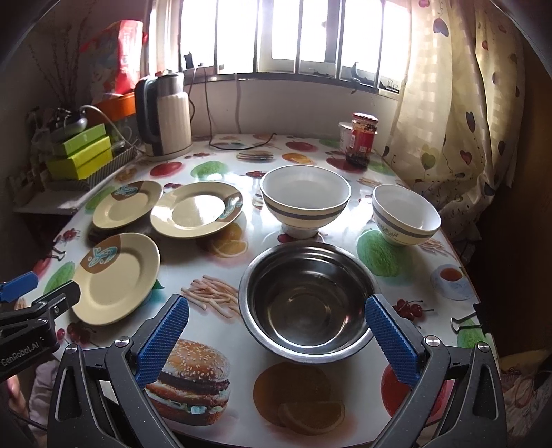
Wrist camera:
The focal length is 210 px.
proximity winner the steel bowl at [307, 302] vs pixel [116, 163]: steel bowl at [307, 302]
pixel [365, 269] range from camera (centimeters): 19.5
viewer distance to pixel [273, 371] (centimeters): 15.6
pixel [334, 95] distance to camera (centimeters): 58.3
more remote of pixel [257, 297] and pixel [107, 249]: pixel [107, 249]
